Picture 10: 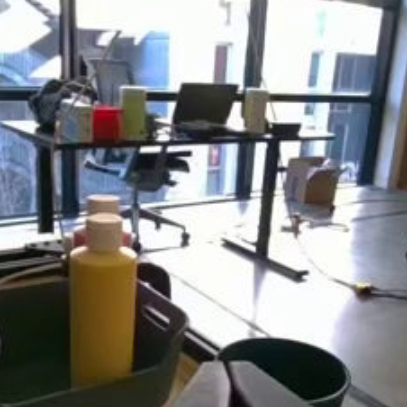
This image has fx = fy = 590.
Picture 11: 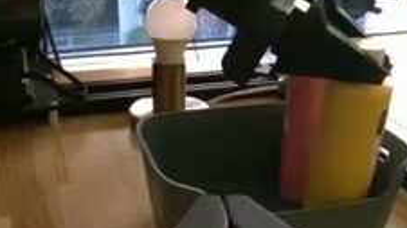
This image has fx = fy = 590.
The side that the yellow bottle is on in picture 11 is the right.
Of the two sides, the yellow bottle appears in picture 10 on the left.
